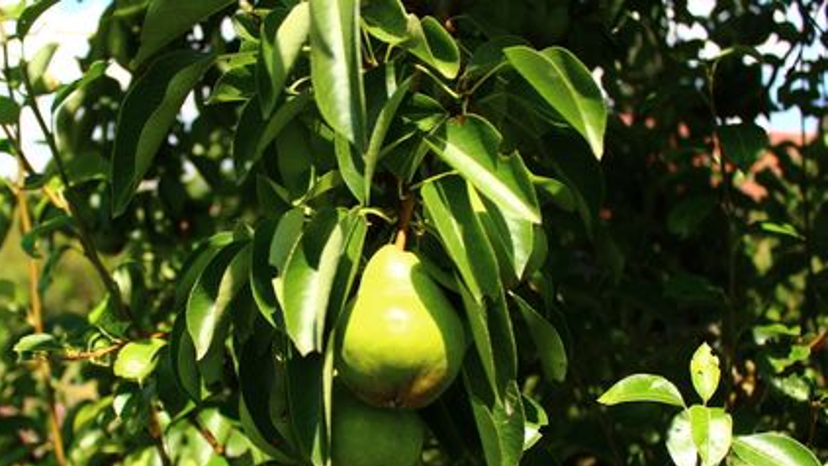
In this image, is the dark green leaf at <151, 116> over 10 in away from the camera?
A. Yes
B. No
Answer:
A
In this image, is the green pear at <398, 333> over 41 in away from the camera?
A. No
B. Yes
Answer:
A
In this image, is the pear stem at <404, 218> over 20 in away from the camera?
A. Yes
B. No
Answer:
A
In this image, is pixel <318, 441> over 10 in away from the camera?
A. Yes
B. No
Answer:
A
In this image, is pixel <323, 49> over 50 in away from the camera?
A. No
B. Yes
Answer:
A
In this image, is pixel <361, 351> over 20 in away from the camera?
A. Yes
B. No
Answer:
A
